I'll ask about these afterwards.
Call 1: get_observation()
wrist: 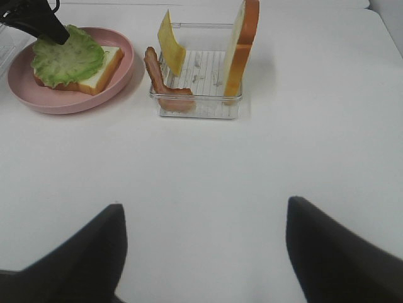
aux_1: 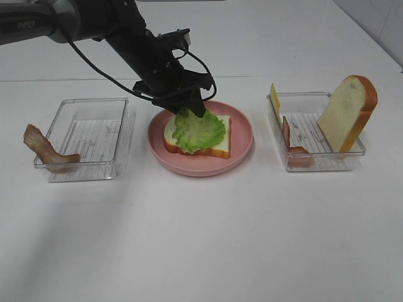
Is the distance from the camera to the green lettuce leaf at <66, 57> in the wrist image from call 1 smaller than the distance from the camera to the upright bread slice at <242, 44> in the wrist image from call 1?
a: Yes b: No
b
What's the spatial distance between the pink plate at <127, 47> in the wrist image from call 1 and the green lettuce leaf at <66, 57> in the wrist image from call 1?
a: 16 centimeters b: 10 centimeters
b
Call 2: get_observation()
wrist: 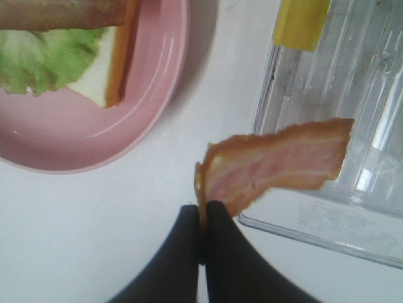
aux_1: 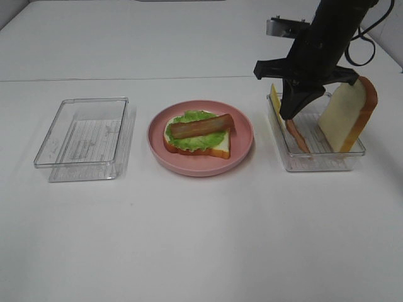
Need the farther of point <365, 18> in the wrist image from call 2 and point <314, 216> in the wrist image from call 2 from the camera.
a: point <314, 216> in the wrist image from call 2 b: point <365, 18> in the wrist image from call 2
a
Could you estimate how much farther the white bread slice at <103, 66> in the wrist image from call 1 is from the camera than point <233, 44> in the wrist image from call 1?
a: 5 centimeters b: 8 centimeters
b
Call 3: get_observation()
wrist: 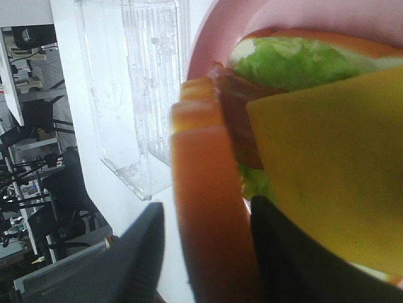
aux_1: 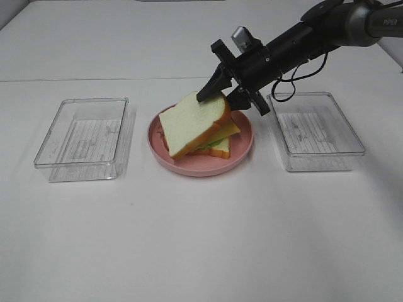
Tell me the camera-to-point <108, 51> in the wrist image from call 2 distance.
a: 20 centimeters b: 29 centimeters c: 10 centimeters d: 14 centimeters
a
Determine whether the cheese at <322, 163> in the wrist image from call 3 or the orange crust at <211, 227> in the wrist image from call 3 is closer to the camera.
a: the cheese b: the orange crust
b
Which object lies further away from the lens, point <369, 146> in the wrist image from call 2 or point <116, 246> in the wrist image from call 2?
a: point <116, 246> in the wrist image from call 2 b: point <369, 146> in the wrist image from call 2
a
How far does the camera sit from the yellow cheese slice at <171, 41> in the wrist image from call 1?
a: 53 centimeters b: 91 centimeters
a
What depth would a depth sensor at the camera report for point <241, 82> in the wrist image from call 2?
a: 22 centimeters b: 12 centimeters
a
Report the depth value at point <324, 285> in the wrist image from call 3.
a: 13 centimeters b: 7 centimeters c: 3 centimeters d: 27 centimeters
b
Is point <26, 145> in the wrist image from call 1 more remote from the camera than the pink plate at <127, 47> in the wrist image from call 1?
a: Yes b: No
b
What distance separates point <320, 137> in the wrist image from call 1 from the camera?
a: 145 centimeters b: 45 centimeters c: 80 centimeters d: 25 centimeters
b
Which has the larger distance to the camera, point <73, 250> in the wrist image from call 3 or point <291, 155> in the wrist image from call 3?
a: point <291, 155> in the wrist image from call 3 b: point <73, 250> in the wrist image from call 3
b
